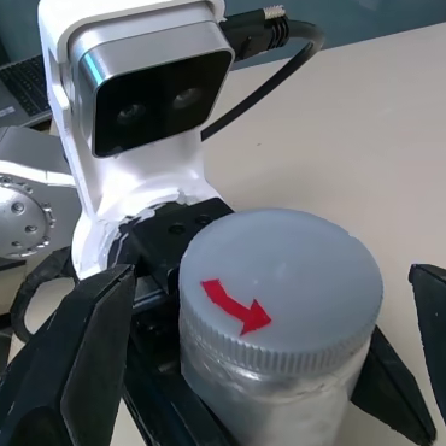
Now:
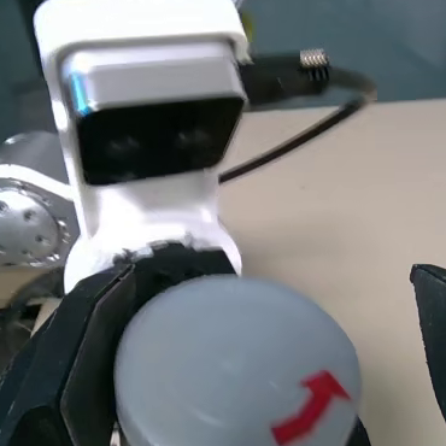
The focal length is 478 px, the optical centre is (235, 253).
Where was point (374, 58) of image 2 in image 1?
[309, 7]
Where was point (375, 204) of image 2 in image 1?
[336, 147]
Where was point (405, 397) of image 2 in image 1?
[395, 319]
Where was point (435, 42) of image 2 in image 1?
out of view
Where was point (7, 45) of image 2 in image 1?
out of view
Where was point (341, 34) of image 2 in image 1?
out of view
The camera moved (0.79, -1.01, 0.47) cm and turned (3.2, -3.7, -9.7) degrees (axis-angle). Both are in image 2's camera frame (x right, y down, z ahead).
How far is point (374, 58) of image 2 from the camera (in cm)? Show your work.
Match in image 1: (309, 7)
Lens distortion: small
With the camera's turn undone = (309, 7) rotated by (-3.2, 3.7, 9.7) degrees = (376, 55)
Shift in y = 55 - 58 = -3 px, too small to triangulate
Depth ≈ 117.0 cm
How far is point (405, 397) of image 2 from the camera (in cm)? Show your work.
Match in image 1: (395, 319)
Lens distortion: small
With the camera's turn undone = (395, 319) rotated by (-3.2, 3.7, 9.7) degrees = (416, 378)
Shift in y = 378 - 397 = -19 px
Pixels from centre = 378 - 253 = 125 px
Depth = (focal length · move down - pixels from centre · move ahead) / shift = (478 · (-1.01) - 125 · 0.47) / (-19) = (-482.78 - 58.75) / (-19) = -541.53 / (-19) = 28.5 cm
